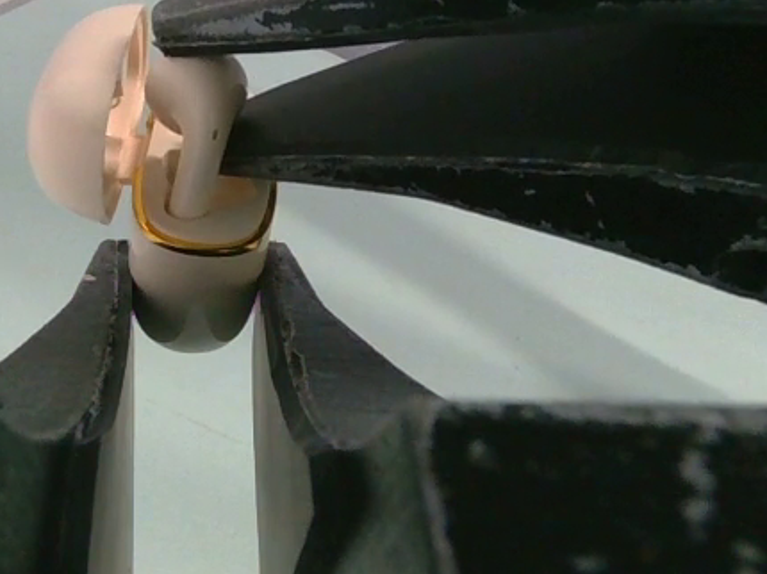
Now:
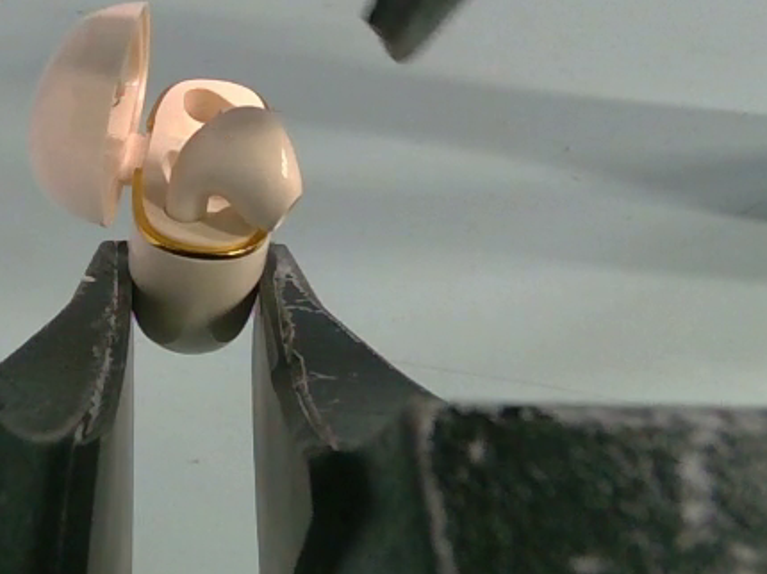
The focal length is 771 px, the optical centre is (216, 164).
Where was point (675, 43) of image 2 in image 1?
[631, 277]
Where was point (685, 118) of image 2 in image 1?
[621, 347]
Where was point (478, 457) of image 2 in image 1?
on the gripper
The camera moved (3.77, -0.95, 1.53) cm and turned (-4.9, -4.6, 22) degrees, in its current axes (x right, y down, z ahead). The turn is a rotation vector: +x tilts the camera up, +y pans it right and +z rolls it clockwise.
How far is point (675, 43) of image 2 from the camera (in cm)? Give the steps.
In image 1: (631, 277)
Lens distortion: small
Without the rotation = (631, 277) rotated by (4.9, 4.6, -22) degrees = (714, 33)
Parallax in x = 714 - 675 = 39 px
Pixels from centre = 714 - 216 = 498 px
Depth = (focal length * move right - pixels from centre * move ahead) / parallax = (771 * 3.77 - 498 * 1.53) / 39 = (2906.67 - 761.94) / 39 = 2144.73 / 39 = 55.0 cm
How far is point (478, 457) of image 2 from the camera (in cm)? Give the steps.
In image 1: it moves with the camera, so can't triangulate
Depth: about 3.4 cm
